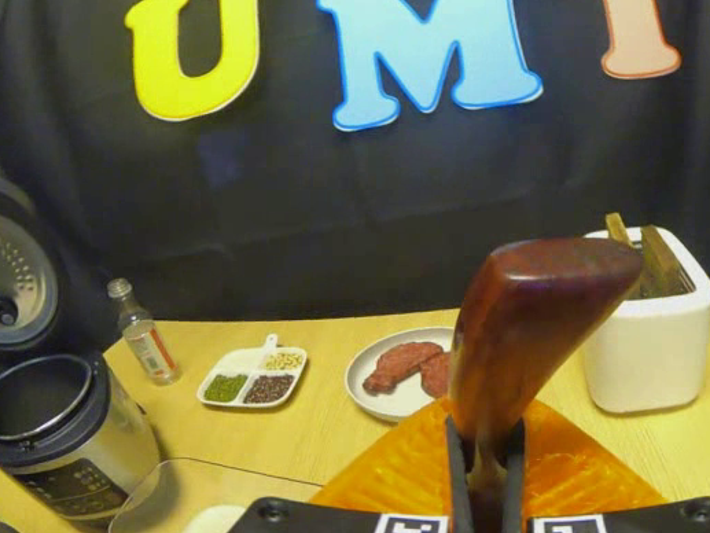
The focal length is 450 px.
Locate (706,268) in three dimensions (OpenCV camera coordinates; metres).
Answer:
(0.733, 0.030, 0.721)

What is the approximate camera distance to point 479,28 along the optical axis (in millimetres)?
633

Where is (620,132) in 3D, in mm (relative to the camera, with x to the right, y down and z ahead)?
(472, -273, 658)

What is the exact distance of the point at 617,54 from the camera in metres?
0.601

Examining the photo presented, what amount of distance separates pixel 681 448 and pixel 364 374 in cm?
41.5

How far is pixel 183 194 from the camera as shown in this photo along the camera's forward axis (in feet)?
2.765

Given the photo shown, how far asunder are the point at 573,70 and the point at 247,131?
61.1 centimetres

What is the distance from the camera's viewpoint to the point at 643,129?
0.647m

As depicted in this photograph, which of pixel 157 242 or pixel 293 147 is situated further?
pixel 157 242

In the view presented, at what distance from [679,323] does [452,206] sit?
501 mm

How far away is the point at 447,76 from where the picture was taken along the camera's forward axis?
0.680 m

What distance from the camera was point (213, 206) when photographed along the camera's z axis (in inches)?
33.23

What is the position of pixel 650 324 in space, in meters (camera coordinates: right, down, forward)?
(0.259, 0.069, 0.332)

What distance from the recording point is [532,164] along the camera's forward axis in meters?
0.714

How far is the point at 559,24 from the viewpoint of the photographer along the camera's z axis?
605mm

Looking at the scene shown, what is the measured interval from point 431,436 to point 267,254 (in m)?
0.780

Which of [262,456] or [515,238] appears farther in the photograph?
[515,238]

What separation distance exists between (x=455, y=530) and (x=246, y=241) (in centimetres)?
83.0

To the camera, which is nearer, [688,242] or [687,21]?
[687,21]

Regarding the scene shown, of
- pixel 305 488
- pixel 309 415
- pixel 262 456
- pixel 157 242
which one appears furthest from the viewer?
pixel 157 242

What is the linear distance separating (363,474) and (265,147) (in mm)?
766

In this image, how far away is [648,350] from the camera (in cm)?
34.4

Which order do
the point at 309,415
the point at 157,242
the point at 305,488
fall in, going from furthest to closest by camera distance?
1. the point at 157,242
2. the point at 309,415
3. the point at 305,488
